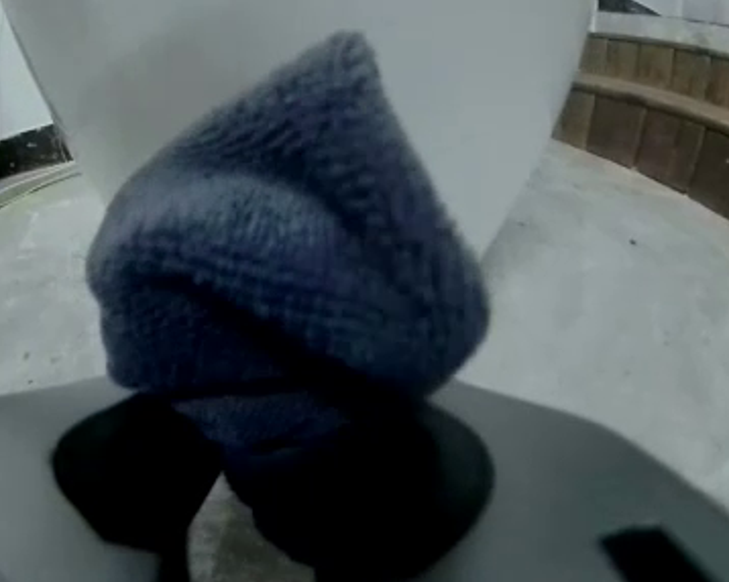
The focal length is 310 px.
Query: Give an estimate of the distance between point column 82, row 332 and point column 522, row 338. In cm, please. Round it.
Result: 29
Query: Give an estimate of the distance between point column 33, row 289 and point column 11, row 157. In cm, please. Round it.
Result: 58
Query: Give an estimate of the distance between point column 64, row 202 and point column 21, row 361. In cm, please. Round it.
Result: 29
